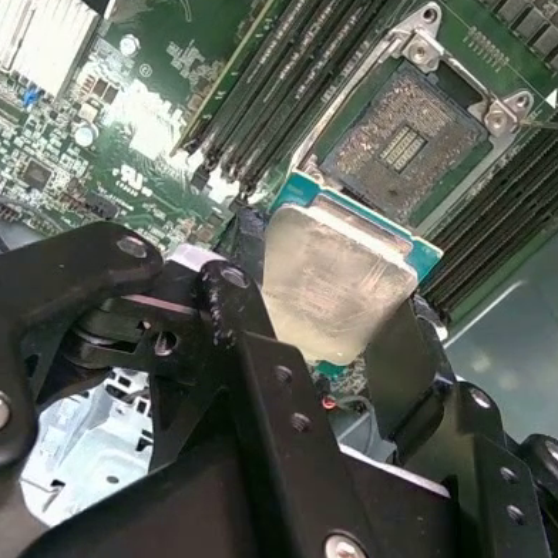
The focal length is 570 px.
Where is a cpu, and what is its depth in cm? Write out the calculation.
Pixel: (335, 264)
Endpoints: (264, 240), (389, 314)
Apparent span = √((389 − 264)² + (314 − 240)²) = 145 px
Real span ≈ 3.9 cm
Depth = focal length × real span ÷ apparent span = 570 × 3.9 ÷ 145 = 15.3 cm
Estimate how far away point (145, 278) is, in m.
0.102
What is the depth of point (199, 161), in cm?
25.8
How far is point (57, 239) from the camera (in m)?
0.095
